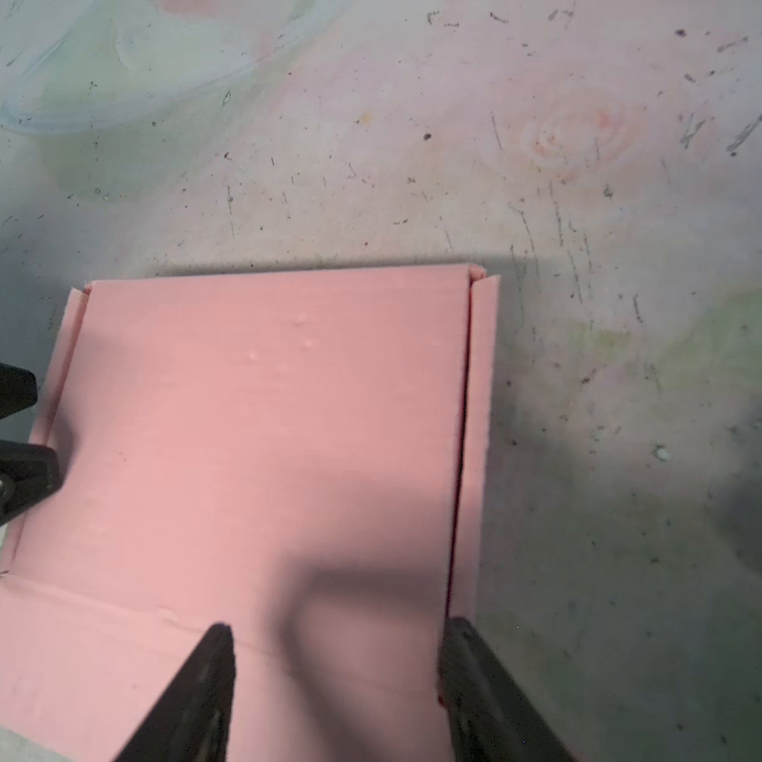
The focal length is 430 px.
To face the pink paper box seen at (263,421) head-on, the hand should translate 1.8 cm left and 2.6 cm up.
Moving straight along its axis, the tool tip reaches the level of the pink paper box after 4.7 cm.
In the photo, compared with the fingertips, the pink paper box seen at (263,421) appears higher.
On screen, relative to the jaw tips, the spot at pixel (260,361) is higher.
